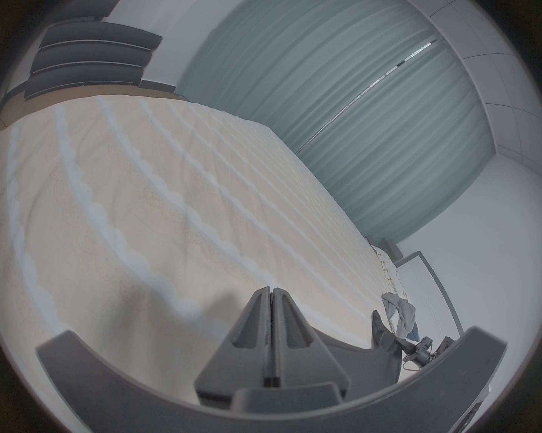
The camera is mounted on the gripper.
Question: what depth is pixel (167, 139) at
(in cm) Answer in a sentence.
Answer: The estimated depth of pixel (167, 139) from the camera is 18.8 centimeters.

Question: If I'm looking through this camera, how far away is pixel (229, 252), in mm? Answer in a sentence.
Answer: Measured from the camera, pixel (229, 252) is 161 millimeters away.

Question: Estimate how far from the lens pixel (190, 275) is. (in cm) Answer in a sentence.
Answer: The distance from the camera to pixel (190, 275) is 11.4 centimeters.

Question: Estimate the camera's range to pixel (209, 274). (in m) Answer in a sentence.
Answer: Pixel (209, 274) is at a depth of 0.128 meters.

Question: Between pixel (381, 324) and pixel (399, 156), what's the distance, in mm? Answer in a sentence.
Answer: A straight line from pixel (381, 324) to pixel (399, 156) would be 1533 millimeters long.

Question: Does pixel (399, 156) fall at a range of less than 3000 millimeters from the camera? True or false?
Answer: True

